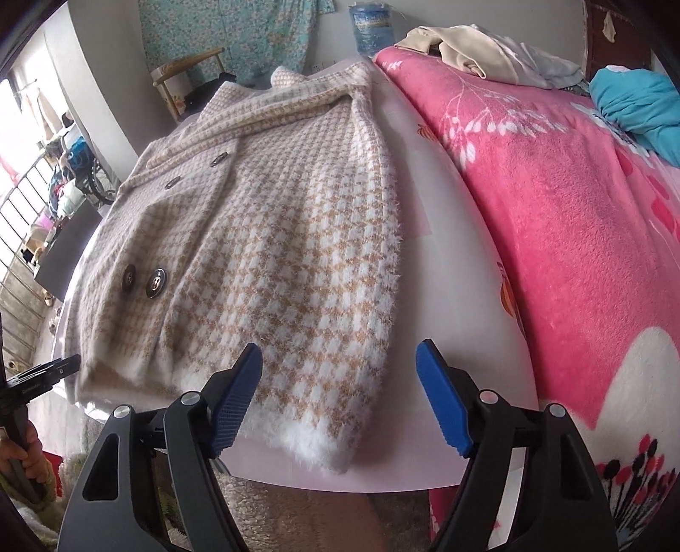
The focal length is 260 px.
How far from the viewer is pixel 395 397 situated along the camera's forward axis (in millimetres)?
116

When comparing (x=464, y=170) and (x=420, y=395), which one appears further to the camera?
(x=464, y=170)

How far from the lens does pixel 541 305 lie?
121mm

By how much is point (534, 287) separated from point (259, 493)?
8.49 inches

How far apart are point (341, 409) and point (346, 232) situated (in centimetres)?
10.7

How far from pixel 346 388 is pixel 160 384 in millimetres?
131

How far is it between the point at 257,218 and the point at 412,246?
118 mm

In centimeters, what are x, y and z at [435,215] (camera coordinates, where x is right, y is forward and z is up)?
(6.8, 16.7, 4.5)

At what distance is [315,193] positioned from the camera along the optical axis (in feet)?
0.667

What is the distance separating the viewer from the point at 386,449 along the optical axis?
10.6cm

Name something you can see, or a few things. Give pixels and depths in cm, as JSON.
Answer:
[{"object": "fleecy pink blanket", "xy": [553, 220], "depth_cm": 12.5}]

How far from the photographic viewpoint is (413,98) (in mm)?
308

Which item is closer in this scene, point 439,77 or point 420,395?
point 420,395

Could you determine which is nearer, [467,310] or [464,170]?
[467,310]

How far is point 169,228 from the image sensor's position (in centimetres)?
22.2

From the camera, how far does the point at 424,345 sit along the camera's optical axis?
0.104 m

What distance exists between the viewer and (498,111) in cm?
19.6

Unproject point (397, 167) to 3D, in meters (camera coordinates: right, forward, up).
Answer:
(0.049, 0.199, 0.094)
